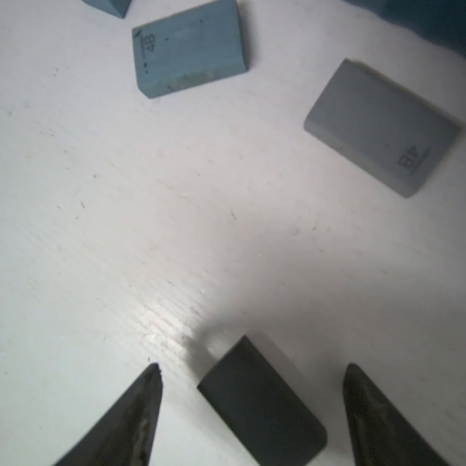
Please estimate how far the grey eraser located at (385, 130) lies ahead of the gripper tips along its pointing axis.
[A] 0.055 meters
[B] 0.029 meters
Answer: B
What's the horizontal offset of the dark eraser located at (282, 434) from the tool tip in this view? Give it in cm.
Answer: 1.2 centimeters to the right
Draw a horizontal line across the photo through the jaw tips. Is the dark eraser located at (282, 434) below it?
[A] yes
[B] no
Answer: A
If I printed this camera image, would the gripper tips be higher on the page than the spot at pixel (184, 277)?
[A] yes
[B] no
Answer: B
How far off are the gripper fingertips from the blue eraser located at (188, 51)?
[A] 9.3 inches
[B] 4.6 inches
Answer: B
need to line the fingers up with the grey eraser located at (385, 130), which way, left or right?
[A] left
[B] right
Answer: B
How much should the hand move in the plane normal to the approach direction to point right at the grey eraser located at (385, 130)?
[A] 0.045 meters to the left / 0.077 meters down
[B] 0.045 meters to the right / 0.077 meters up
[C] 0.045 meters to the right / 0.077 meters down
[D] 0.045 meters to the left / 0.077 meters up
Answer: B
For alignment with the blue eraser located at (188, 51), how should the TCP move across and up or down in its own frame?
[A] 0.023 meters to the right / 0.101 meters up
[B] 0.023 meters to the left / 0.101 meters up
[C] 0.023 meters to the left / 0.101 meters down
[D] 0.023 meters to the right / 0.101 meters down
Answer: B
